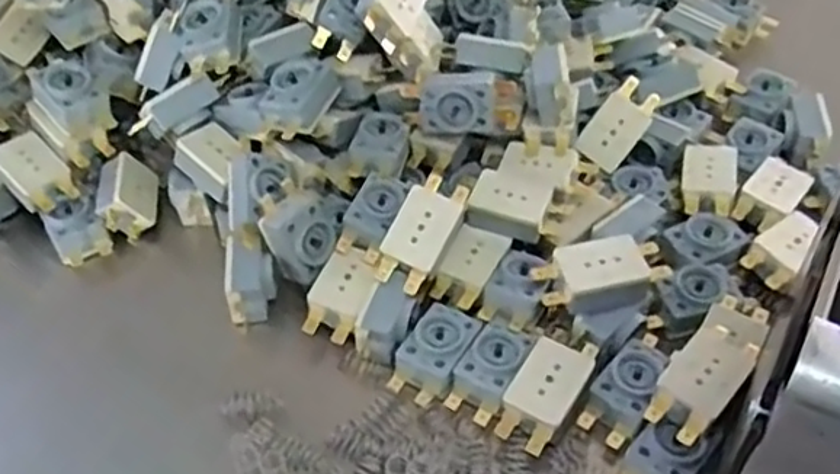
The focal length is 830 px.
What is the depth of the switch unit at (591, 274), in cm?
37.5
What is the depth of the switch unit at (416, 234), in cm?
39.3
